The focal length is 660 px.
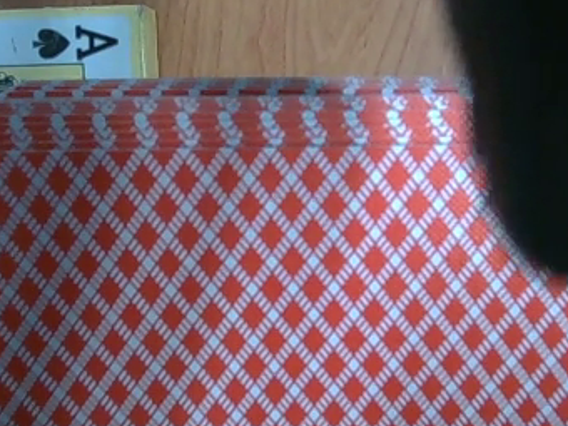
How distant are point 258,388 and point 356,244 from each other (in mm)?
18

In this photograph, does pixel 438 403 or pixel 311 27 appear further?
pixel 311 27

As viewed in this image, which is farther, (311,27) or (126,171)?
(311,27)

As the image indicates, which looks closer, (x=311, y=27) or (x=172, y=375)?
(x=172, y=375)

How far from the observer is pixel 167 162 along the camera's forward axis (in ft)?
0.20

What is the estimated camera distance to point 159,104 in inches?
2.37

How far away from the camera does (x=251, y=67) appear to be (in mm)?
219

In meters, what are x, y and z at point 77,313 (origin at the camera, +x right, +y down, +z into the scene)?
(-0.020, 0.010, 0.065)

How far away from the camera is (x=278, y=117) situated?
60 mm

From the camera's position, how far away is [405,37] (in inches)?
8.45

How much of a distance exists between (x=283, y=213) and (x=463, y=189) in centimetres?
1.7

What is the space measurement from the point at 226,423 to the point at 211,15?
0.564ft

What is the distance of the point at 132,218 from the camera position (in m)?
0.06

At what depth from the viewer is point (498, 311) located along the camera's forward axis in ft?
0.21

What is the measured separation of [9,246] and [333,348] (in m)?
0.03

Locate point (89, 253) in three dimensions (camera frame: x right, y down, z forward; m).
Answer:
(-0.019, 0.004, 0.063)

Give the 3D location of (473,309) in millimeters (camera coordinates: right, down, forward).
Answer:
(19, 9, 65)

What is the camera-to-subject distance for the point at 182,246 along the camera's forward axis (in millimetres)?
63

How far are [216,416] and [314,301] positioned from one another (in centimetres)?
1.7

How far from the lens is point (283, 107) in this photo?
0.196ft

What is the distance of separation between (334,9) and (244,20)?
0.03 meters
